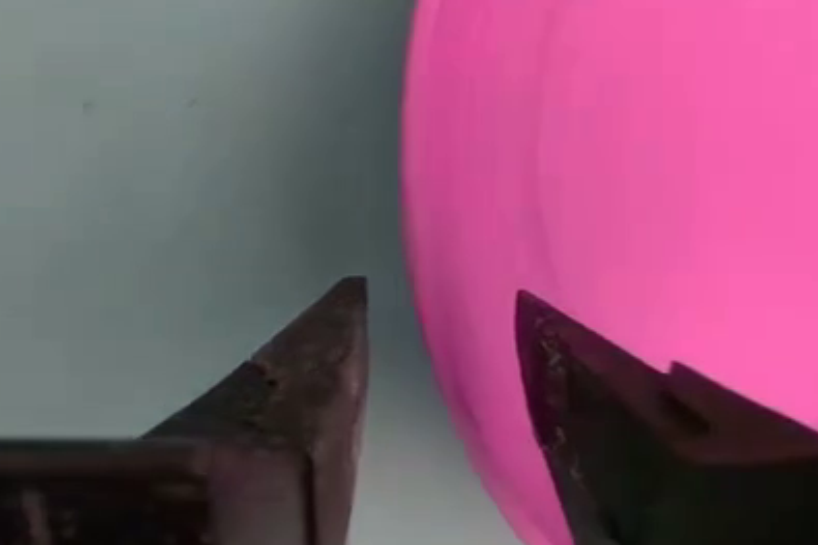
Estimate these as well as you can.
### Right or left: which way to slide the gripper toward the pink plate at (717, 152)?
right

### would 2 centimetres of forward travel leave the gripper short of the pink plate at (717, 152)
Yep

